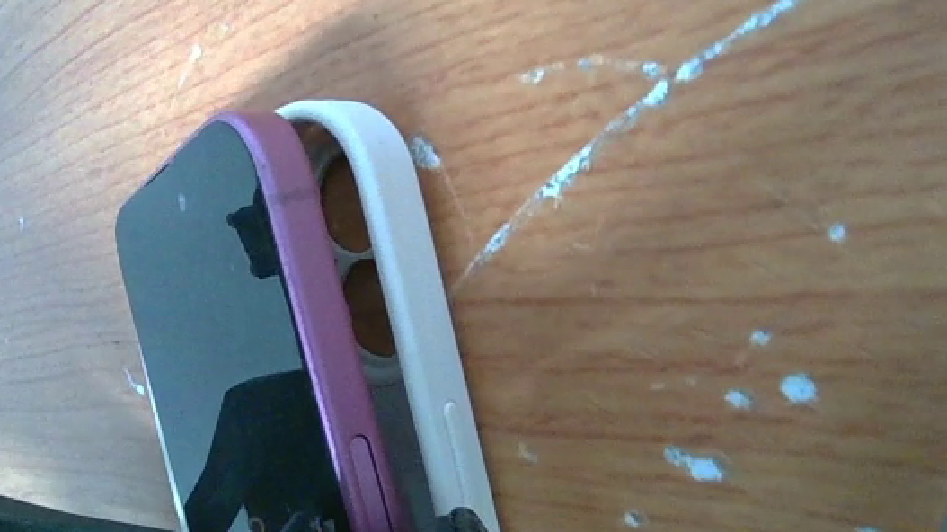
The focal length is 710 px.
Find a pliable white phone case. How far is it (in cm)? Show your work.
Position in the image: (405, 284)
Edge pixels: (331, 101), (499, 526)
Span in the image = √((499 - 331)² + (526 - 101)²) = 457 px
Real span ≈ 6.9 cm
Distance from the camera = focal length · real span / span in the image = 710 · 6.9 / 457 = 10.7 cm
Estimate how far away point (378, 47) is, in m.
0.108
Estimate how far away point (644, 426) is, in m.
0.089
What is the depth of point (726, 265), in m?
0.080
